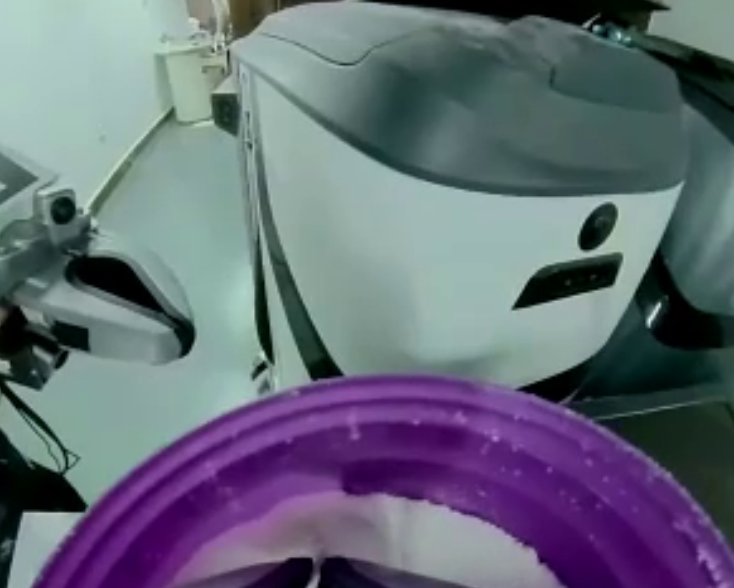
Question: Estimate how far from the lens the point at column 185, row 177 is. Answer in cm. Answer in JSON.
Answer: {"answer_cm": 270.8}

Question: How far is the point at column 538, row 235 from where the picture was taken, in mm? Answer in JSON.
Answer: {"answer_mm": 338}

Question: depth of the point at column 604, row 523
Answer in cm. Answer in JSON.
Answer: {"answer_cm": 8.5}

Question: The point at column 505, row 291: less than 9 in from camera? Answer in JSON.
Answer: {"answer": false}

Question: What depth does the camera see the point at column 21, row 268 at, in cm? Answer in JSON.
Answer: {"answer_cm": 17.2}

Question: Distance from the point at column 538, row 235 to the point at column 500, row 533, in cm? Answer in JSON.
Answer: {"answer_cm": 28.0}

